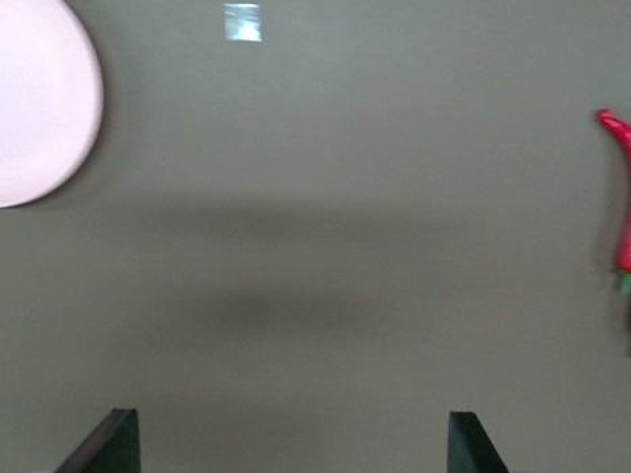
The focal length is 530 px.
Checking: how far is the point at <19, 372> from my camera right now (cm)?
49.9 centimeters
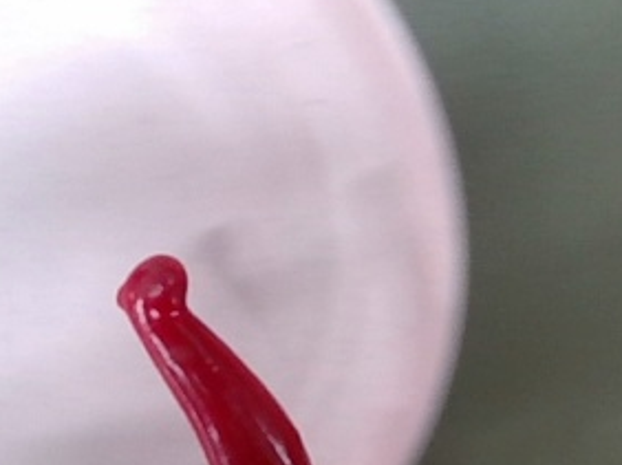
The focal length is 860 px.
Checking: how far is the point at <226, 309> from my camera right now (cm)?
19.4 centimeters
